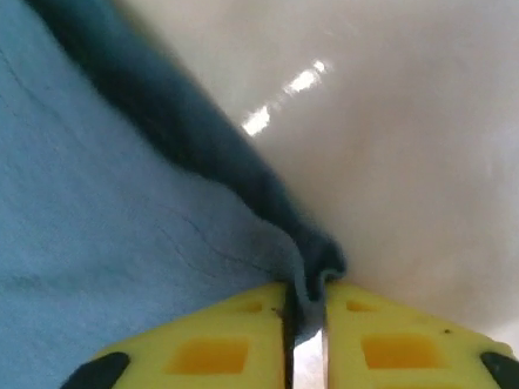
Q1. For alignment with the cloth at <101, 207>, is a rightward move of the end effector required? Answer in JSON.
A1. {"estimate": false}

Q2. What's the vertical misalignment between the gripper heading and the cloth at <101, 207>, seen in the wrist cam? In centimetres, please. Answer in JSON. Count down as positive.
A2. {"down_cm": -2.0}

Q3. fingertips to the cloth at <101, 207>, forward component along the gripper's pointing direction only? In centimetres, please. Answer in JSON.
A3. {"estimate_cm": 0.5}

